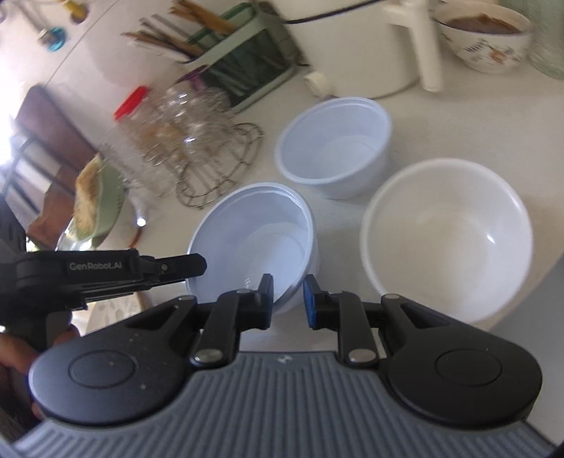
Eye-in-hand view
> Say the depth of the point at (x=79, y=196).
31.3 centimetres
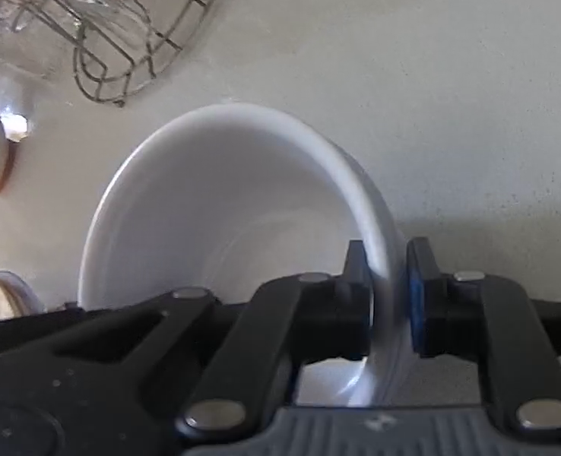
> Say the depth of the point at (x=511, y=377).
6.5 centimetres
